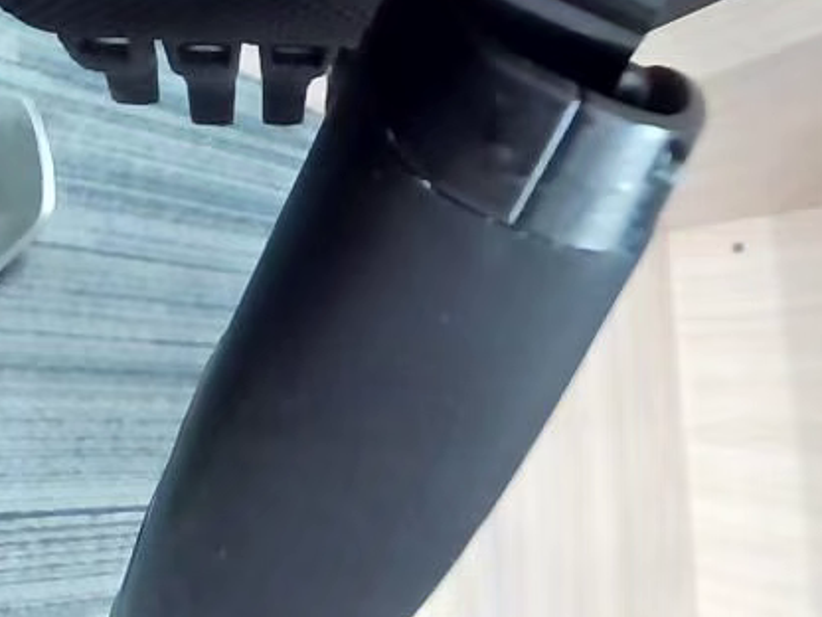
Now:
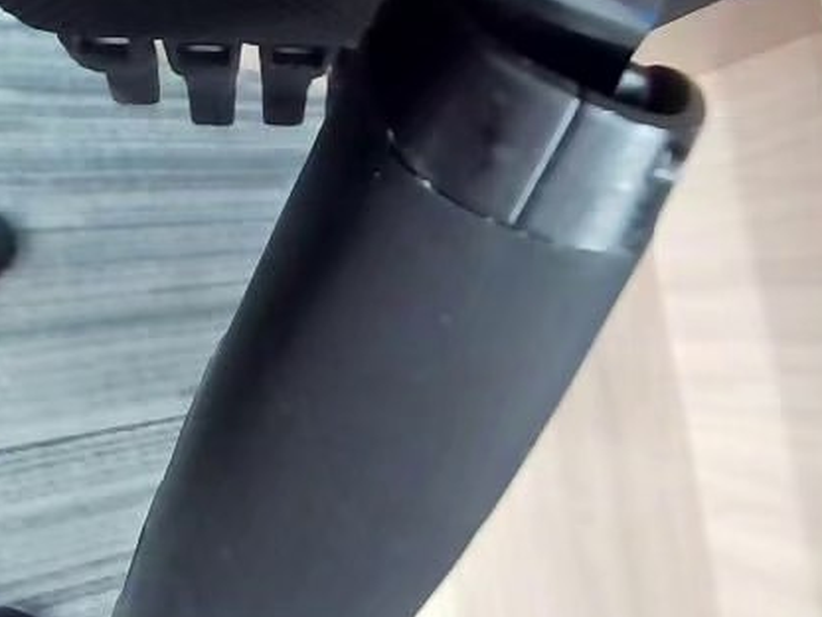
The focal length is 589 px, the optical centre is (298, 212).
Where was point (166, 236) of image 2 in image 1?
[183, 279]
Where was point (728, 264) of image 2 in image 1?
[772, 423]
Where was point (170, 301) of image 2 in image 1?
[173, 358]
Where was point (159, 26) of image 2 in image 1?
on the gripper
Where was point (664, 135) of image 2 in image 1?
on the gripper
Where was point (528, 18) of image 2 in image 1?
on the gripper
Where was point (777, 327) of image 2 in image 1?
out of view
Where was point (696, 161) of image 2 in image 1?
[745, 306]
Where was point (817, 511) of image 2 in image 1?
out of view
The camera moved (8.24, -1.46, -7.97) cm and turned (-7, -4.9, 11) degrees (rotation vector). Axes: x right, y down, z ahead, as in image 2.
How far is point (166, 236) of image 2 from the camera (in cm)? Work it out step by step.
Same point in image 1: (183, 279)
Lens distortion: small
Without the rotation = (183, 279) rotated by (7, 4.9, -11) degrees = (243, 222)
Shift in x = 243 - 166 = 77 px
Pixels from centre = 243 - 298 = -55 px
Depth = (focal length * move right - pixels from centre * move ahead) / shift = (589 * 8.24 - (-55) * (-7.97)) / 77 = (4853.36 - 438.35) / 77 = 4415.01 / 77 = 57.3 cm
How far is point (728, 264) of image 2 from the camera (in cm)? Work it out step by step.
Same point in image 1: (772, 423)
Lens distortion: small
Without the rotation = (772, 423) rotated by (7, 4.9, -11) degrees = (874, 256)
Shift in x = 874 - 728 = 146 px
Pixels from centre = 874 - 298 = 576 px
Depth = (focal length * move right - pixels from centre * move ahead) / shift = (589 * 8.24 - 576 * (-7.97)) / 146 = (4853.36 - (-4590.72)) / 146 = 9444.08 / 146 = 64.7 cm
